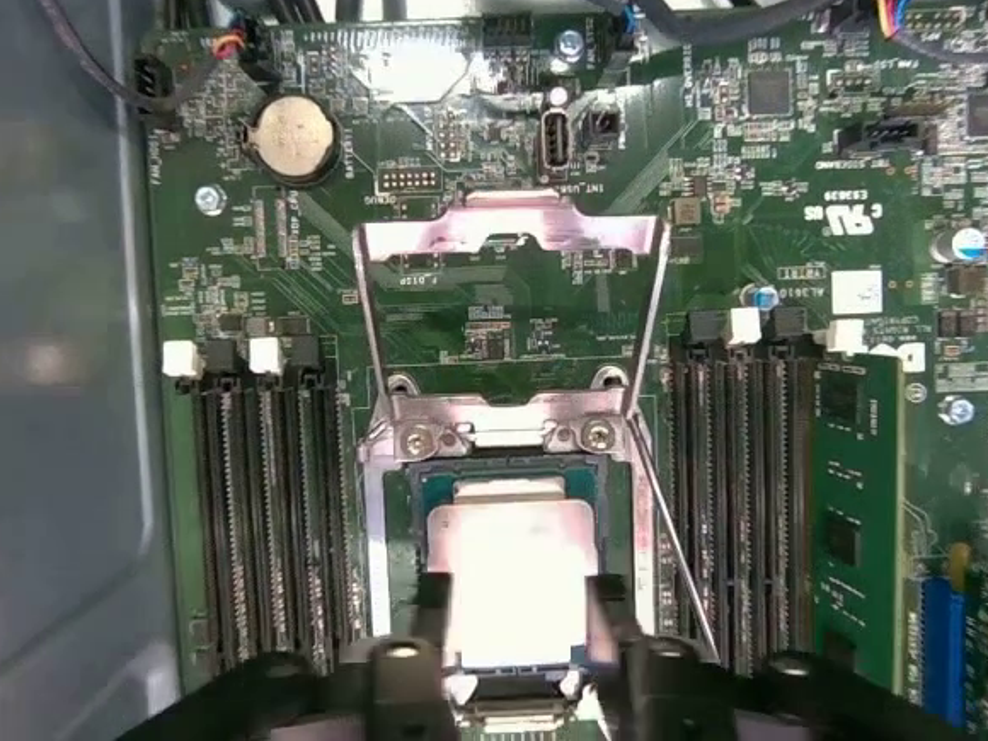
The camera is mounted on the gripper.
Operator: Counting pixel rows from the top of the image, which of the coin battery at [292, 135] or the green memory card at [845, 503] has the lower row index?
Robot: the coin battery
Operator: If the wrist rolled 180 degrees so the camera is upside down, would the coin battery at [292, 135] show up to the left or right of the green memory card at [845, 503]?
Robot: right
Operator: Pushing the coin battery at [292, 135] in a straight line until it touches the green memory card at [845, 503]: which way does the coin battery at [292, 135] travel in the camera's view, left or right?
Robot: right
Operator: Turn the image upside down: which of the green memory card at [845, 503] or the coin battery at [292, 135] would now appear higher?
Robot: the green memory card
